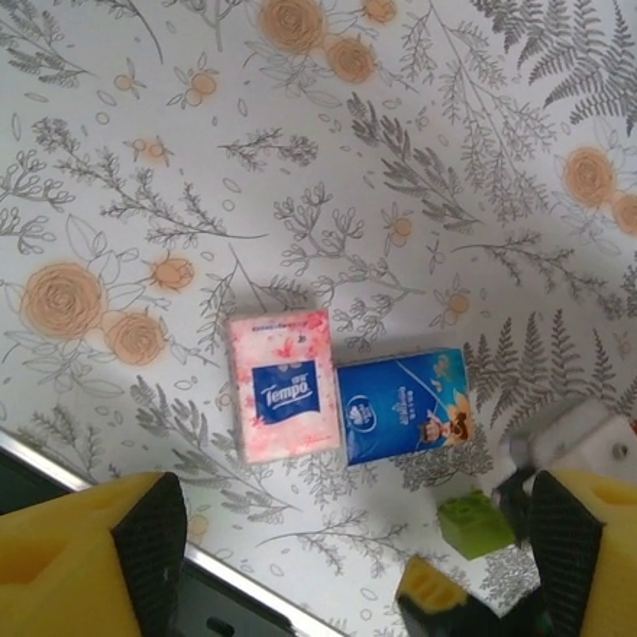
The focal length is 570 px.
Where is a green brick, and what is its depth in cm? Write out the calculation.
Pixel: (475, 527)
Endpoints: (463, 499), (486, 553)
Size in pixels = √((486 − 463)² + (553 − 499)²) = 59 px
True size ≈ 3.1 cm
Distance from the camera = focal length × true size / size in pixels = 570 × 3.1 / 59 = 29.9 cm
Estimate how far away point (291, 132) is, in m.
0.325
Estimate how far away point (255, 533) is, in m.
0.307
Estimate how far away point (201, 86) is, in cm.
31.3
